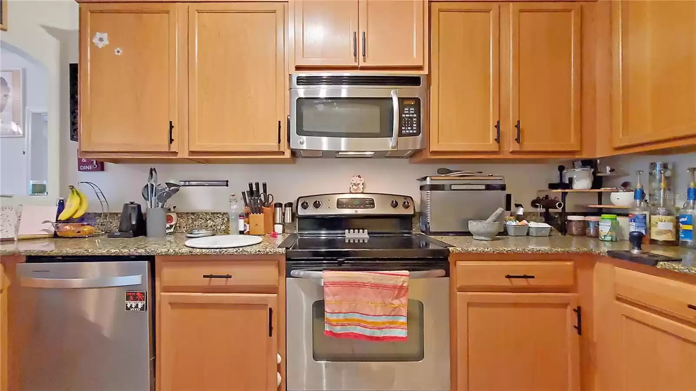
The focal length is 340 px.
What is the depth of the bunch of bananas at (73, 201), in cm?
196.1
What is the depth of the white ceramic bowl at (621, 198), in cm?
176.4
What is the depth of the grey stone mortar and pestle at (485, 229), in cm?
173.4
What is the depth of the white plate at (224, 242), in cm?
168.0
